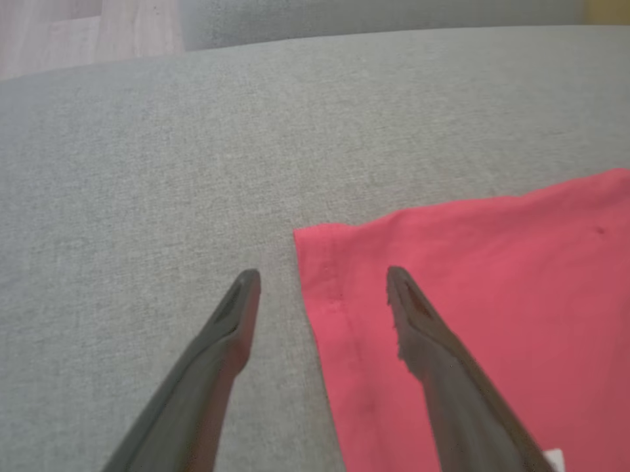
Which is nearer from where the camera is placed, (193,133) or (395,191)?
(395,191)

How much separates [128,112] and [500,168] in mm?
235

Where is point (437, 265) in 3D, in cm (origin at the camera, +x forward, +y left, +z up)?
(15.4, -5.9, -1.4)

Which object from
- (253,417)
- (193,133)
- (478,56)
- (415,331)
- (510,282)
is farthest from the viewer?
(478,56)

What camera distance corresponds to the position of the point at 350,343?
0.451 feet

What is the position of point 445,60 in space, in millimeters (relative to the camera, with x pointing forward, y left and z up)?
(243, -98, 133)

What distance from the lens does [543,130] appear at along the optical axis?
0.666 ft

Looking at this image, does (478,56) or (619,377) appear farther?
(478,56)

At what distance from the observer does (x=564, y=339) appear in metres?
0.140

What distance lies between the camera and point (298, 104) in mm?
213

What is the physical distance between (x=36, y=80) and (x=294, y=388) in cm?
28.3

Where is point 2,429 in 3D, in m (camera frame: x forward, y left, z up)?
(0.125, 0.130, -0.080)

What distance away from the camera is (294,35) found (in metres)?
0.371

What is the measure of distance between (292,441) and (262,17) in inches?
15.90

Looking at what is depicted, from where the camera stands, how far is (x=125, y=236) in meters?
0.164

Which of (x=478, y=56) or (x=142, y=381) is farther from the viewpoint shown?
(x=478, y=56)

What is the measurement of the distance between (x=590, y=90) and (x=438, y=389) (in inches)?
10.84

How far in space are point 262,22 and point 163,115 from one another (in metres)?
0.225

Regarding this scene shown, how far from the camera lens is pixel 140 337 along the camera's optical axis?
5.55 inches

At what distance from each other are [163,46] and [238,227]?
87.2 cm

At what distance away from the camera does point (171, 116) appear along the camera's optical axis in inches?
8.21

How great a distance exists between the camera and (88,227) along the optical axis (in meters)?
0.167

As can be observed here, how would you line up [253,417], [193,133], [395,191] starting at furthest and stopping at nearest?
[193,133] > [395,191] > [253,417]
